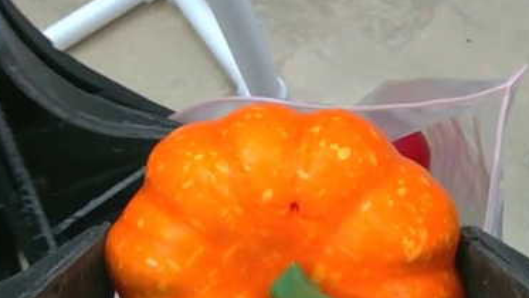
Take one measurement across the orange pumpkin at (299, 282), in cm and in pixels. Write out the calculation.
Actual size ≈ 7.1 cm
Edges: (120, 296), (455, 270)
Size in the image = √((455 − 120)² + (296 − 270)²) = 336 px
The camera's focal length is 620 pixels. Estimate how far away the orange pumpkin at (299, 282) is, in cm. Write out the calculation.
Distance = focal length × actual size ÷ size in the image = 620 × 7.1 ÷ 336 = 13.1 cm
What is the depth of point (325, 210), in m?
0.13
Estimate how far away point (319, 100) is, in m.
0.54
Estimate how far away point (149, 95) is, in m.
0.57
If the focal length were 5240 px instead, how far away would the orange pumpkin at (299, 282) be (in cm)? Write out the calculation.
Distance = focal length × actual size ÷ size in the image = 5240 × 7.1 ÷ 336 = 110.7 cm
